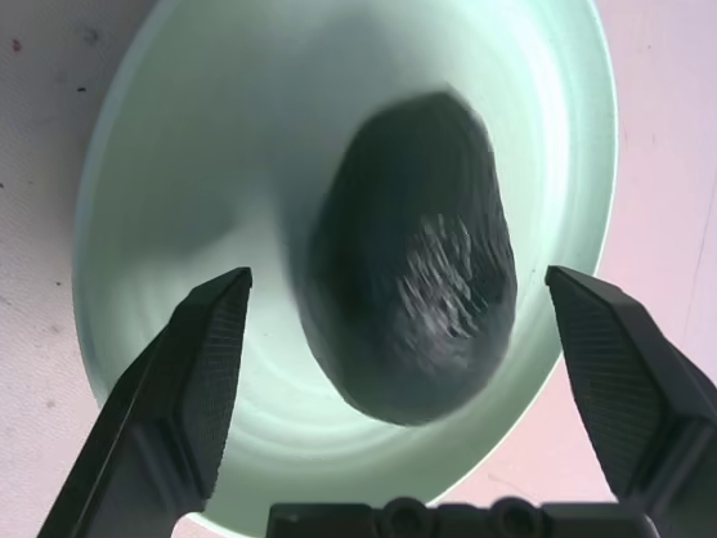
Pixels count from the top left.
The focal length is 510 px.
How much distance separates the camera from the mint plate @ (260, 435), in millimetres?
It's about 156 millimetres away.

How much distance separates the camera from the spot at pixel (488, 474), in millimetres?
It's about 244 millimetres away.

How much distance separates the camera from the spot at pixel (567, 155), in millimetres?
It's about 190 millimetres away.

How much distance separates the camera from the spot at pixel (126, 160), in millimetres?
It's about 114 millimetres away.

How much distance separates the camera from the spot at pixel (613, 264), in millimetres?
It's about 244 millimetres away.

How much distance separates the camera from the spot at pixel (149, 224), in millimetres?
It's about 122 millimetres away.

